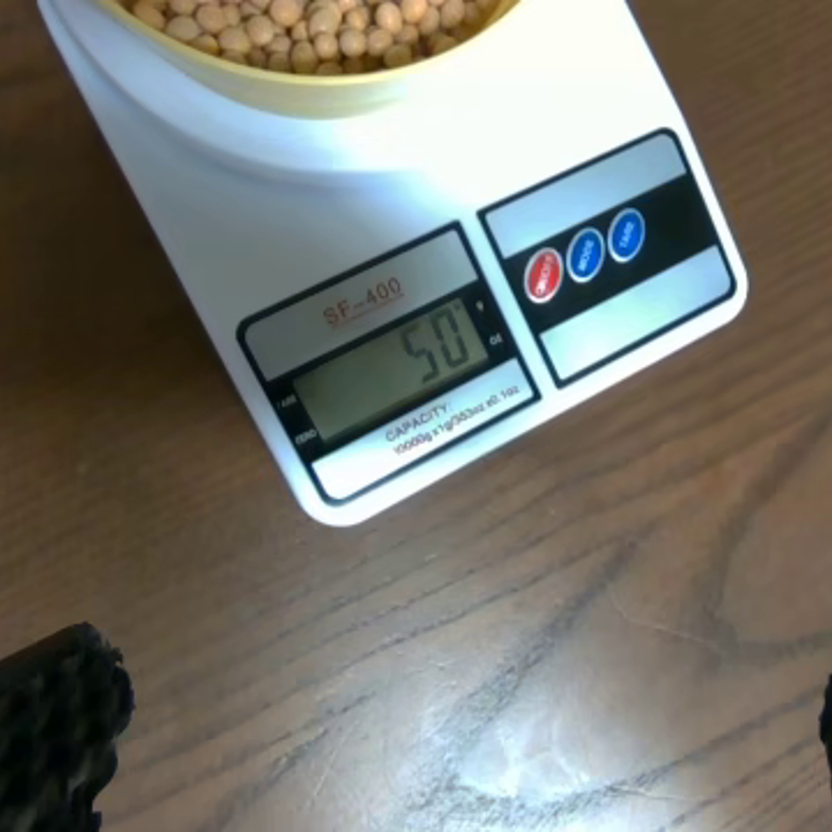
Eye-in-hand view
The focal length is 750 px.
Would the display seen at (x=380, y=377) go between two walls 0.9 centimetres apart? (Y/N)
N
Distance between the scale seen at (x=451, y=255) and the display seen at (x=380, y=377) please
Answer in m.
0.039 metres
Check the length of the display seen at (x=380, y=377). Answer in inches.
2.0 inches
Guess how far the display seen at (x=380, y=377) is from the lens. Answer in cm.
20.4 centimetres
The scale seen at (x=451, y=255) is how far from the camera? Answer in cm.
20.7 centimetres
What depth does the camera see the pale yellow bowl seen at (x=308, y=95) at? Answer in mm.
163 millimetres
